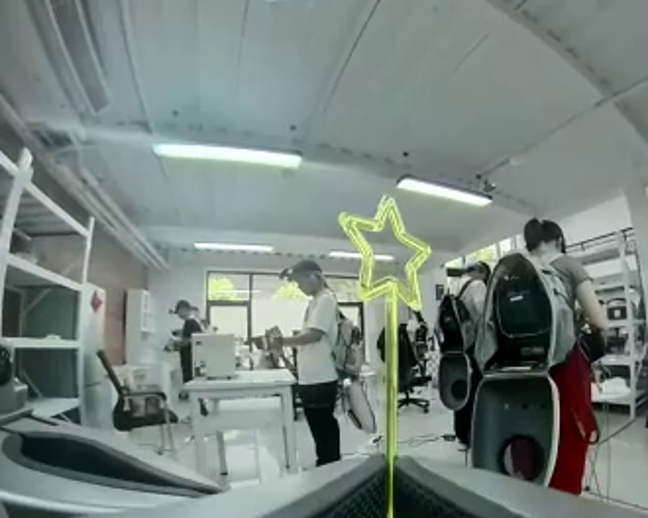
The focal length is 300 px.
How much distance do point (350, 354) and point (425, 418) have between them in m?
2.176

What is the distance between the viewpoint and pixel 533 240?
3.685 feet

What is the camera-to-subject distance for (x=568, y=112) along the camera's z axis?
211.9 centimetres

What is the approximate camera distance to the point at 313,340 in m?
1.964

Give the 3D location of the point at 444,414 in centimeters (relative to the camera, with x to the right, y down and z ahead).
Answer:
(156.7, 208.3, 338.0)

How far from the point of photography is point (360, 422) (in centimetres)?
192.5

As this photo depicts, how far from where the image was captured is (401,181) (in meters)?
2.983

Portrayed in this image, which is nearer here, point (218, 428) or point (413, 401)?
point (218, 428)

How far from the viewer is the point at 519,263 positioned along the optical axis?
3.055 feet

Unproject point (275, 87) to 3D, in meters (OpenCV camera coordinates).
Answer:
(-0.431, -1.416, 2.391)

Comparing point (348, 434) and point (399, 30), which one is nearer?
point (399, 30)

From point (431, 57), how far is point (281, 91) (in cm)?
121.0

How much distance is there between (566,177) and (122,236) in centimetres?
623.7

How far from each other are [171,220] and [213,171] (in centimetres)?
163.8

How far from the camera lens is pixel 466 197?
3.165 m

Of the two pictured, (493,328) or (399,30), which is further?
(399,30)

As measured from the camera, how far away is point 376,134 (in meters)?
2.919
